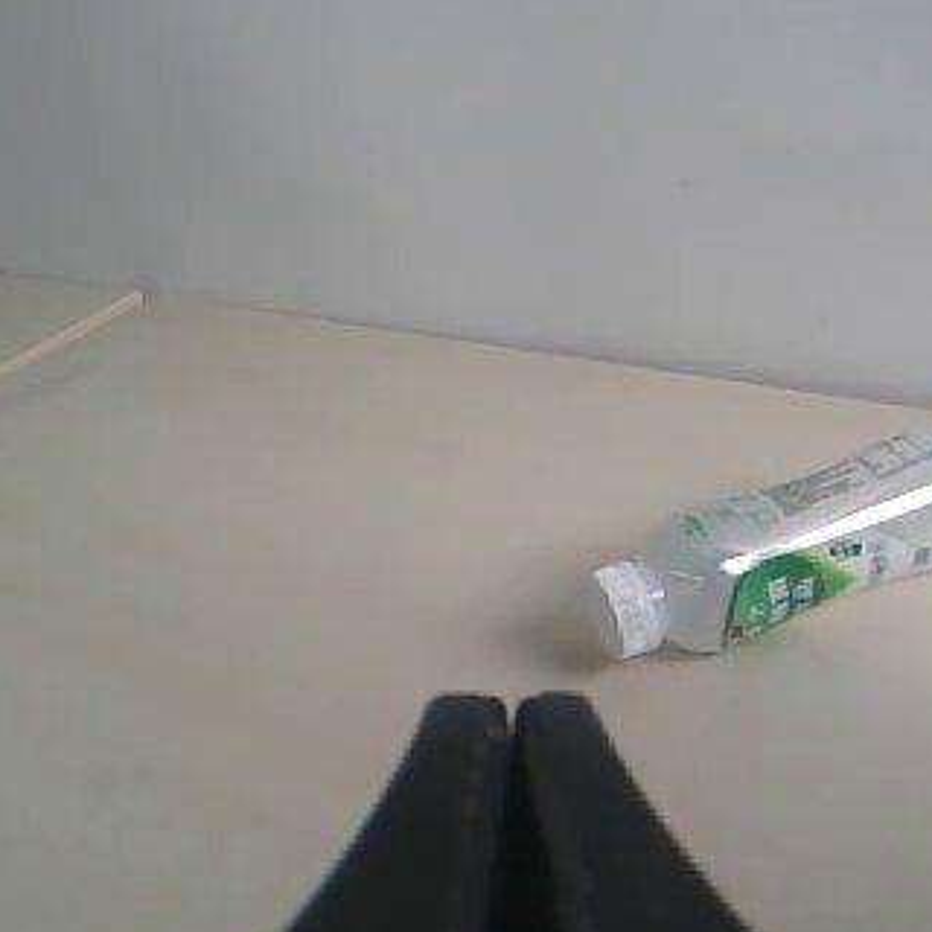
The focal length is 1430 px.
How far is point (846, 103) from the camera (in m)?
0.76
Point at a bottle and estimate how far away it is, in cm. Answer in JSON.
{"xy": [749, 560], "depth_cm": 61.5}
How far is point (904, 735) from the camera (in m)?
0.58
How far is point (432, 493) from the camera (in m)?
0.82
